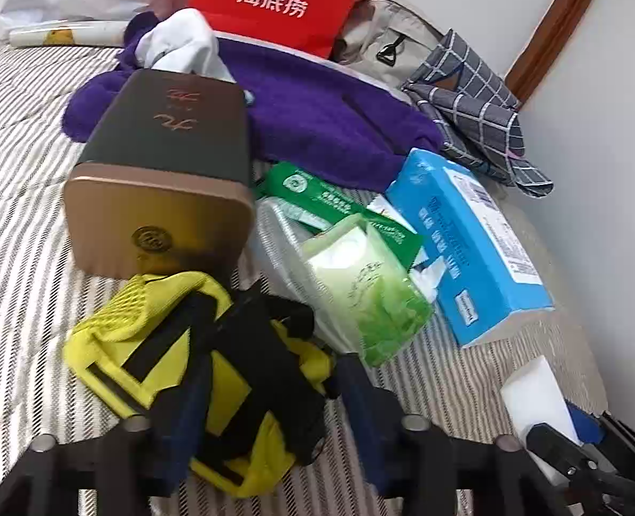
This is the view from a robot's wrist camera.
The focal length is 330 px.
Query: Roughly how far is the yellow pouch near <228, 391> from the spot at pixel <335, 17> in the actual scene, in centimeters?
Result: 50.3 cm
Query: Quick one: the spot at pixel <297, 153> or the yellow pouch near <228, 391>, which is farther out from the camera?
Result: the spot at pixel <297, 153>
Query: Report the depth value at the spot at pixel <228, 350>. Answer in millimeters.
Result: 99 mm
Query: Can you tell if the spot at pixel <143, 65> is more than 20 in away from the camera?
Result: nope
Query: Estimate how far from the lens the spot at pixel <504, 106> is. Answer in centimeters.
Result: 53.9 cm
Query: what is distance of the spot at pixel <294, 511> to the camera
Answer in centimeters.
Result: 11.3 cm
